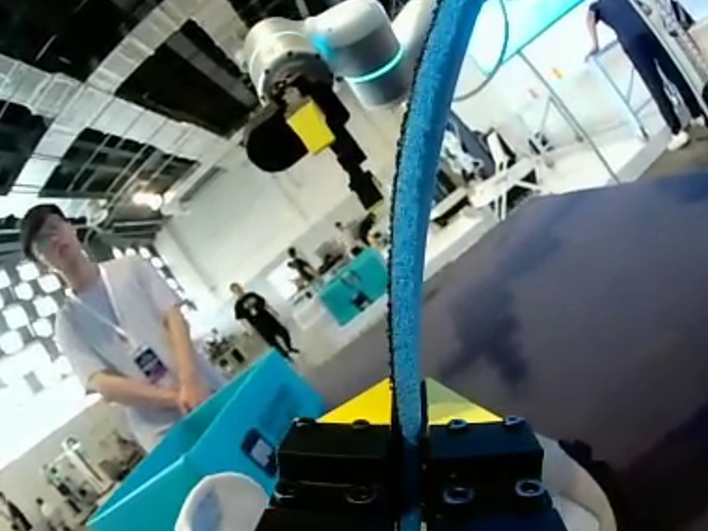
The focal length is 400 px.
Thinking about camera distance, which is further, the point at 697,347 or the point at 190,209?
the point at 190,209

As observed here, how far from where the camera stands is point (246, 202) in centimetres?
698.3

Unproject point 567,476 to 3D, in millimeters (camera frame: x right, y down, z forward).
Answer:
(76, 82, 117)

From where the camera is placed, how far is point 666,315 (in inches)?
9.27

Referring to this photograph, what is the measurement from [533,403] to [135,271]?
49.07 inches

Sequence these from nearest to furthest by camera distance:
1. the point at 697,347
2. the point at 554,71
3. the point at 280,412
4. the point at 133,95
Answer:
the point at 697,347, the point at 280,412, the point at 554,71, the point at 133,95

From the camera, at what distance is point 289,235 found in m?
6.90

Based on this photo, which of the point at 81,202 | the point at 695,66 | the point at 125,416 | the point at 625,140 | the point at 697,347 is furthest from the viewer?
the point at 81,202

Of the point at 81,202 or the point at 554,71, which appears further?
the point at 81,202

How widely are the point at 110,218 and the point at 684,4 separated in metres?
9.23

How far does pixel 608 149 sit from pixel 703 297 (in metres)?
3.36

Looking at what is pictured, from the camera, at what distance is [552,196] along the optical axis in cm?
78.9

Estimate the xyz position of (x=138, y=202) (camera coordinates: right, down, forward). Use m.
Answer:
(-4.439, -1.170, 7.132)

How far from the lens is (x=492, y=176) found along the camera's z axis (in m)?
3.64

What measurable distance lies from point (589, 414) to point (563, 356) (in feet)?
0.29

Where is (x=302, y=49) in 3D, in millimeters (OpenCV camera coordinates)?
(-69, -254, 418)

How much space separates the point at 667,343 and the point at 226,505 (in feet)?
0.96

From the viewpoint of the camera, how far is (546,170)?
150.26 inches

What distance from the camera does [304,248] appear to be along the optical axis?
6.62m

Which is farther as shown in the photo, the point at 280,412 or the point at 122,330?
the point at 122,330

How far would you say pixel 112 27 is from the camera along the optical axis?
151.38 inches

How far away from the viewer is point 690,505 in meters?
0.11

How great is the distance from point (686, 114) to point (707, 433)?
3.40 m
